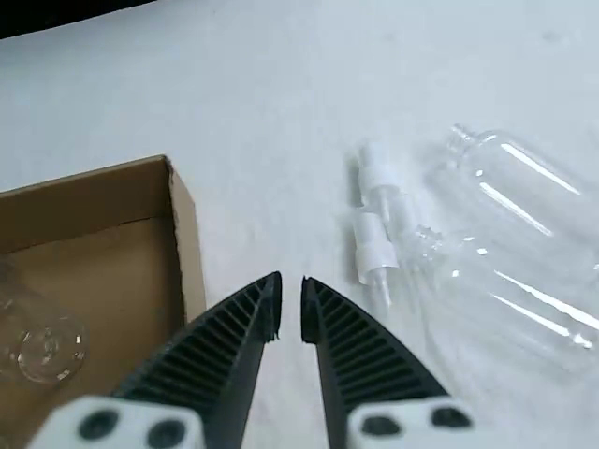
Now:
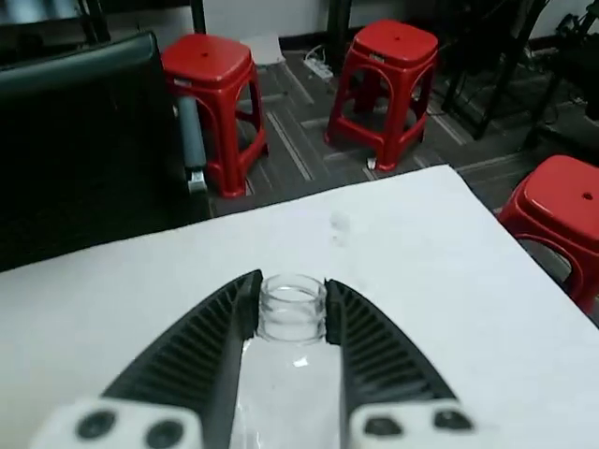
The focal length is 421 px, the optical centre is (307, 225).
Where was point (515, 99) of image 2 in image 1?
out of view
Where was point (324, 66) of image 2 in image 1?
out of view
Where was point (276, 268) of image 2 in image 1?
[428, 40]
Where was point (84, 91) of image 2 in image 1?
out of view
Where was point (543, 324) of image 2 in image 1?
out of view
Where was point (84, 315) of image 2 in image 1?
[192, 80]
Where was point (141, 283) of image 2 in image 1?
[256, 51]
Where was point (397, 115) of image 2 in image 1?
out of view
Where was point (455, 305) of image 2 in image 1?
out of view
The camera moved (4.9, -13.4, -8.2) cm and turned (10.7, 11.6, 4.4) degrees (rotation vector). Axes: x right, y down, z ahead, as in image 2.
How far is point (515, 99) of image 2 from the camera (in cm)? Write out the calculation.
Same point in image 1: out of view, so can't triangulate
Estimated depth ≈ 200.1 cm
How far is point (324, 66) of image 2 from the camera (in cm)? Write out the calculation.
Same point in image 1: out of view, so can't triangulate
Estimated depth ≈ 205.5 cm
